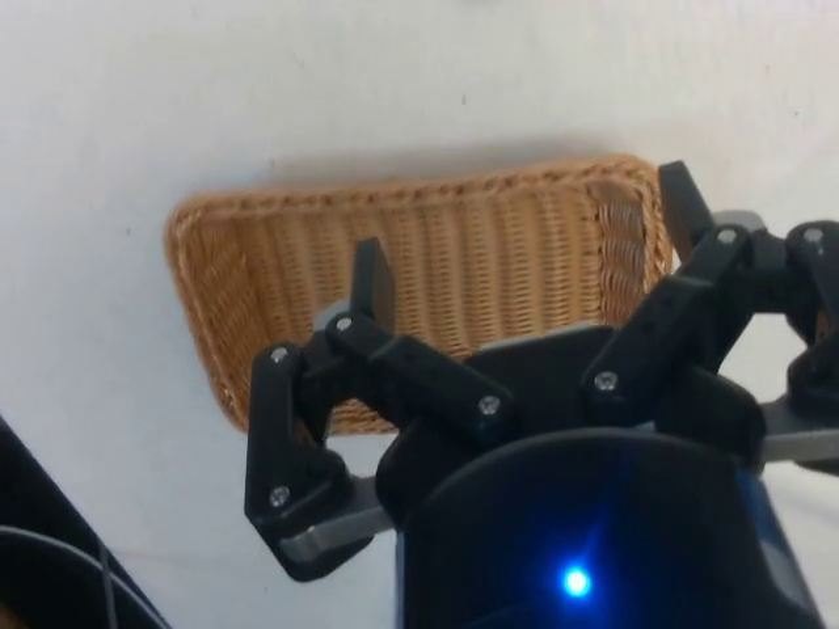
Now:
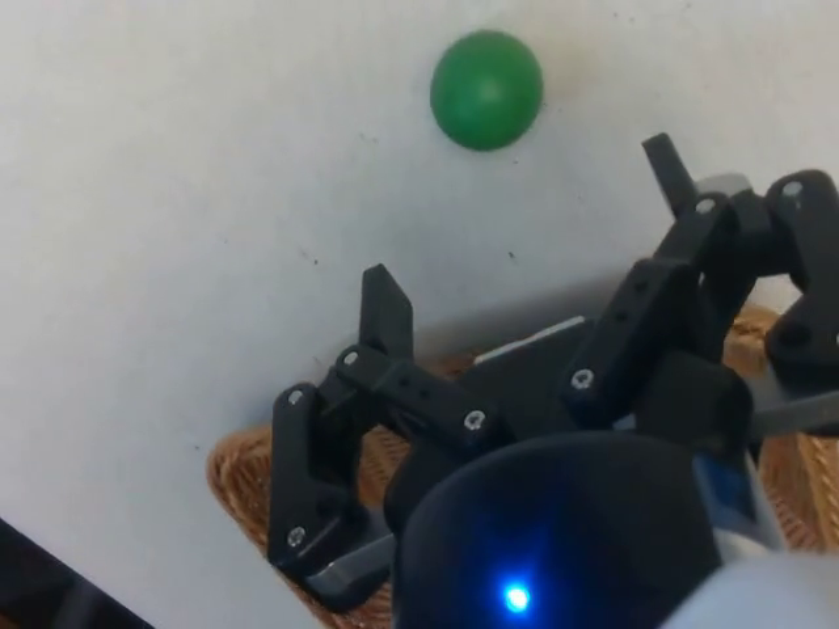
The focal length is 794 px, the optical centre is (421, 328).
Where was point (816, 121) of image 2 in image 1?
[706, 39]
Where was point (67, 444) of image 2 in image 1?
out of view
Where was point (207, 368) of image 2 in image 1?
[169, 150]
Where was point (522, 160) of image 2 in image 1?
[497, 16]
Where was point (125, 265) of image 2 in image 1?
[127, 27]
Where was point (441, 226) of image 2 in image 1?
[418, 58]
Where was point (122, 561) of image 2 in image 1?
[7, 345]
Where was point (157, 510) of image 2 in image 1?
[66, 293]
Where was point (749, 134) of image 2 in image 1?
[660, 38]
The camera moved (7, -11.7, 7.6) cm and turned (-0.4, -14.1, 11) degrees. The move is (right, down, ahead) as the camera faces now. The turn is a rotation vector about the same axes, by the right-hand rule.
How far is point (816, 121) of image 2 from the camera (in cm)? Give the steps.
Match in image 1: (706, 39)
Lens distortion: small
With the camera's turn undone = (706, 39) rotated by (0.4, 14.1, -11) degrees = (880, -79)
Parallax in y = -79 - 121 = -200 px
Pixels from centre = -79 - 328 = -407 px
Depth = (focal length · move down - pixels from centre · move ahead) / parallax = (794 · (-11.7) - (-407) · 7.6) / (-200) = (-9289.8 - (-3093.2)) / (-200) = -6196.6 / (-200) = 31.0 cm
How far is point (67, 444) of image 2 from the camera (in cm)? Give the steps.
Match in image 1: out of view, so can't triangulate
Depth ≈ 50.6 cm
